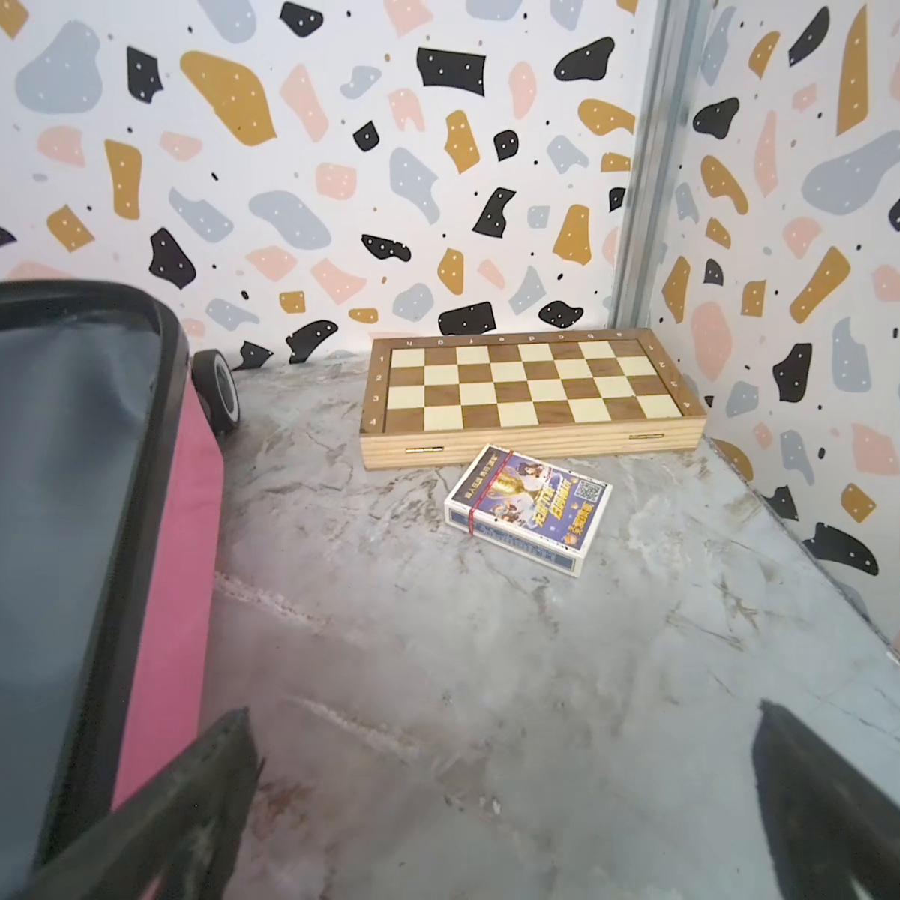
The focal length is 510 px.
The horizontal offset in the image from the tool tip to the wheel is 20.4 centimeters left.
To be in line with the chessboard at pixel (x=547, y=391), the fingertips should slide 2.8 centimeters right.
The distance from the camera to the chessboard is 36.7 centimeters.
Looking through the camera, the wheel is about 34.2 centimeters away.
